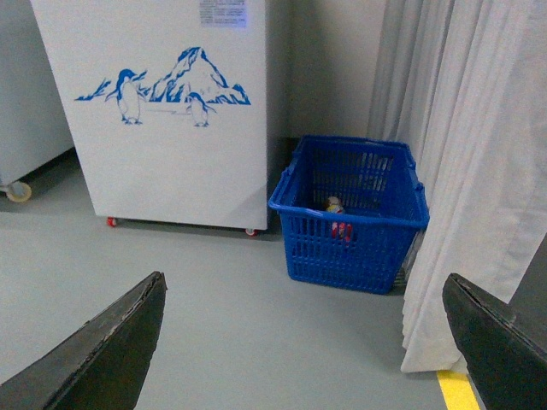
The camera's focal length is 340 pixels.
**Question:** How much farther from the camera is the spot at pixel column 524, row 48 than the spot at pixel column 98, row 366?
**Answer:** About 28.0 centimetres.

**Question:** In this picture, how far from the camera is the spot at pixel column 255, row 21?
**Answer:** About 68.7 centimetres.

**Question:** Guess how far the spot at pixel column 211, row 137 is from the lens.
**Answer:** About 83.3 centimetres.

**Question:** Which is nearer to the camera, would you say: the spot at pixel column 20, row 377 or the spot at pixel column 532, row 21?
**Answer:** The spot at pixel column 20, row 377.

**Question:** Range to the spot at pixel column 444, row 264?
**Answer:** About 50.7 centimetres.

